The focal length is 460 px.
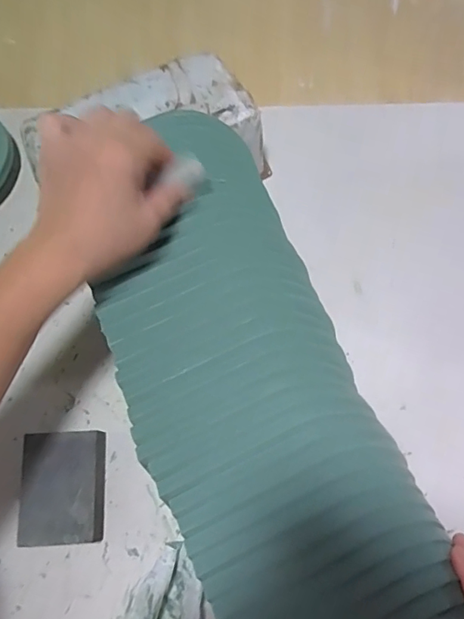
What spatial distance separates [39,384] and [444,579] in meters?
0.40

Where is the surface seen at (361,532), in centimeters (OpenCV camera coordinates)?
(8.8, 15.2, 29.5)

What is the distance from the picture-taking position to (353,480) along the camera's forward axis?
12.12 inches

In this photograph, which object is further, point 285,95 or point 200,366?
point 285,95

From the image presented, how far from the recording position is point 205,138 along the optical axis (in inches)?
16.67

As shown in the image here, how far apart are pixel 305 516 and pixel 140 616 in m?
0.17

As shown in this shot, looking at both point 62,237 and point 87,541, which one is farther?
point 87,541

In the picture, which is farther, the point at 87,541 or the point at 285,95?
the point at 285,95

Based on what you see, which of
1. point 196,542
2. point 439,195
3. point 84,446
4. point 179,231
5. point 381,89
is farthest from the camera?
point 381,89

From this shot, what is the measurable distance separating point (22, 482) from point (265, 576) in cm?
25.5

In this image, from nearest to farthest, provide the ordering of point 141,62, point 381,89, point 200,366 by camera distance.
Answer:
point 200,366 < point 381,89 < point 141,62

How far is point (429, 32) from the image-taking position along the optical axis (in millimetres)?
593

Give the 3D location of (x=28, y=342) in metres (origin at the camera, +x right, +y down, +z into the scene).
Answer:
(-0.138, 0.023, 0.324)

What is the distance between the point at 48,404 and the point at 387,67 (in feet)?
1.84

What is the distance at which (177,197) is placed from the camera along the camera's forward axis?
363 mm

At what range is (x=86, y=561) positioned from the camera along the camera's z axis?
1.382ft

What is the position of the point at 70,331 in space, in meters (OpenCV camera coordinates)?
(-0.168, 0.025, 0.495)

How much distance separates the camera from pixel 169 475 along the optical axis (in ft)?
1.04

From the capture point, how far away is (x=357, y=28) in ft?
1.98

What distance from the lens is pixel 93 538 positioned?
0.41m

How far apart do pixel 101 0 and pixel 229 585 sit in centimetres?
69.3

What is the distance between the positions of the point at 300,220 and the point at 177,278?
199mm

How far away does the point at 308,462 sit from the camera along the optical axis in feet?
1.02
